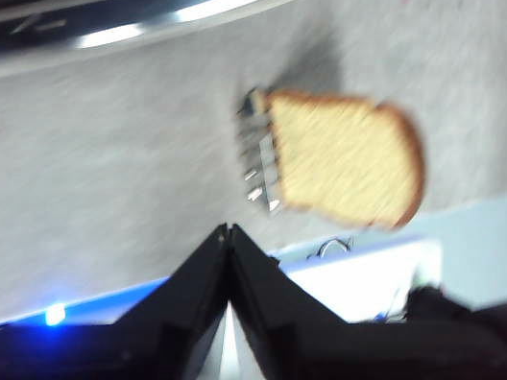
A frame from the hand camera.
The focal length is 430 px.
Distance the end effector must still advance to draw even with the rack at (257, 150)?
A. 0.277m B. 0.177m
A.
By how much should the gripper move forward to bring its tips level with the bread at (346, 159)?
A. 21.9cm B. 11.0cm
A.
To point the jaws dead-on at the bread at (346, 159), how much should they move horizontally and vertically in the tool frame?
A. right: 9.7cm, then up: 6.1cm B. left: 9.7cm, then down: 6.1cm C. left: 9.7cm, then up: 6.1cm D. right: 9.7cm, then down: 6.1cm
D.
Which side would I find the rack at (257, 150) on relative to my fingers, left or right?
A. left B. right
B.
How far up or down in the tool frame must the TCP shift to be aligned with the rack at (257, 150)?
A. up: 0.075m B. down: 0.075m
B.
